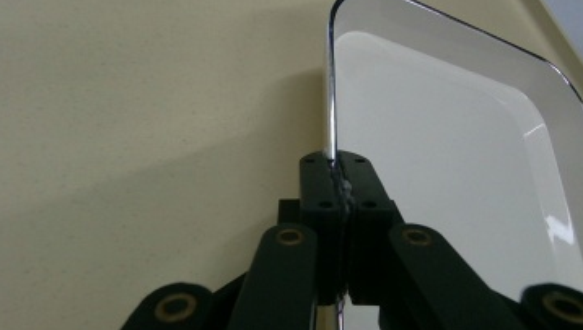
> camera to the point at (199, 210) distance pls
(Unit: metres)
about 0.135 m
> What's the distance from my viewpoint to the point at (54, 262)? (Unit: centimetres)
about 11.1 cm
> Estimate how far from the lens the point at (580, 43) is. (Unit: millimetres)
about 309 mm
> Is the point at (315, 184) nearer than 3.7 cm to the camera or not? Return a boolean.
false
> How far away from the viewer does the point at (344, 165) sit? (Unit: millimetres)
about 97 mm
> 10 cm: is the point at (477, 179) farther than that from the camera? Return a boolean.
true
